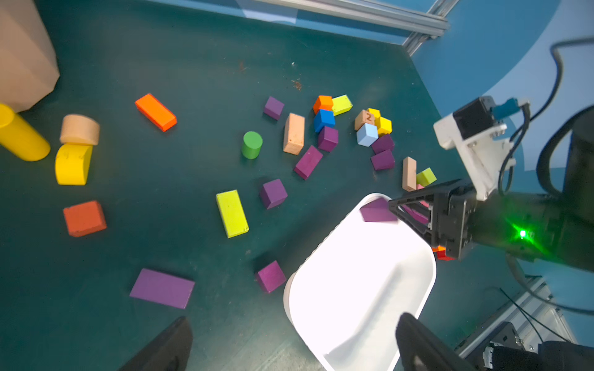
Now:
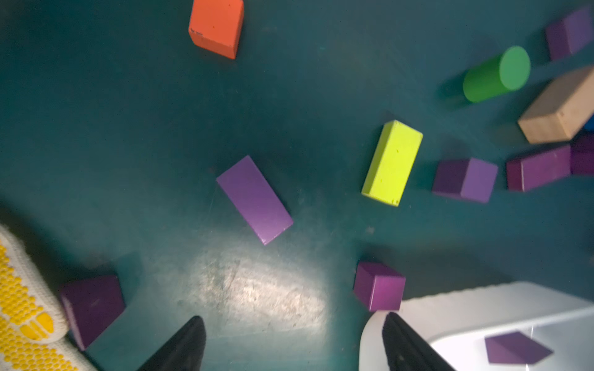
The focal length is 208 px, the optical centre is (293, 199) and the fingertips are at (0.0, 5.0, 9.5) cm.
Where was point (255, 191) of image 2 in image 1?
[160, 283]
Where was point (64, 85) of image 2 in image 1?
out of view
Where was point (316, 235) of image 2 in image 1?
[218, 279]
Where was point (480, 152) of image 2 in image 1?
[277, 174]
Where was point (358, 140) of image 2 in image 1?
[207, 214]
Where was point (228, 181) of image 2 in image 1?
[138, 291]
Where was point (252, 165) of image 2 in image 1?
[149, 271]
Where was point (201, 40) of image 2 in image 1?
[80, 233]
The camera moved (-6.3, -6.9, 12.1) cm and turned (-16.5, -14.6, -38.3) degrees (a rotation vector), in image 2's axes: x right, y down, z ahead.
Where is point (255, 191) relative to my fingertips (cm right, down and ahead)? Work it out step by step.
Same point in image 1: (160, 283)
Lens distortion: small, but non-square pixels can throw off triangulation
Depth ≈ 15.7 cm
Right of the camera = (x - centre x) · depth / focal length = (255 - 293) · 15.7 / 208 = -2.9 cm
Down from the camera = (y - centre y) · depth / focal length = (191 - 199) · 15.7 / 208 = -0.6 cm
Offset = (right, down, depth) - fingertips = (-2.9, -0.6, 15.7) - (0.0, 5.0, 9.5) = (-2.9, -5.6, 6.2) cm
Is that point where the fingertips would close? no
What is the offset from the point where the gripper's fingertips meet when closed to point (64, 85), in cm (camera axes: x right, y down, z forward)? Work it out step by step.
Same point in image 1: out of view, so can't triangulate
Depth ≈ 13.9 cm
Right of the camera ≈ -15.3 cm
Down from the camera ≈ -7.3 cm
Offset = (right, down, depth) - fingertips = (-15.3, -7.3, 13.9) - (0.0, 5.0, 9.5) = (-15.3, -12.3, 4.4) cm
Is that point where the fingertips would close? no
